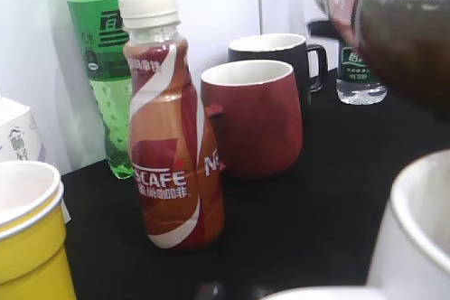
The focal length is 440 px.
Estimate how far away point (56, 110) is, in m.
0.404
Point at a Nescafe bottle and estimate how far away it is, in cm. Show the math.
Pixel: (173, 132)
Opposite edges: (130, 127), (204, 114)
Apparent size = √((204 − 130)² + (127 − 114)²) = 75 px
Real size ≈ 4.5 cm
Depth = focal length × real size / apparent size = 440 × 4.5 / 75 = 26.4 cm
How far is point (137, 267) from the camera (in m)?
0.284
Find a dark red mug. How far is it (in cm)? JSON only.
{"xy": [253, 115], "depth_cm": 34.7}
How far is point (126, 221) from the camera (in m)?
0.333
